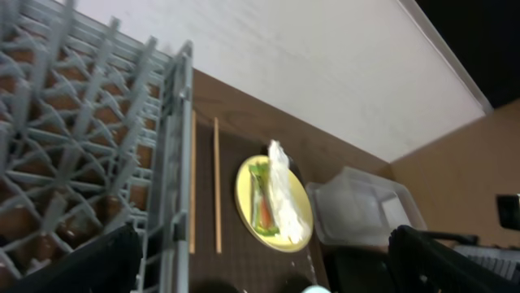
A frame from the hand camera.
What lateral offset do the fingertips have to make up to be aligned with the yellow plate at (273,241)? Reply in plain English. The lateral shift required before the jaws line up with the yellow plate is 2 cm to the right.
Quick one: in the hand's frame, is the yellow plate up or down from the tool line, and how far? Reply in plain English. According to the wrist camera, the yellow plate sits relative to the claw's center line at 27 cm down.
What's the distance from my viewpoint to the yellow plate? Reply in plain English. The z-distance from the camera to the yellow plate is 45 cm.
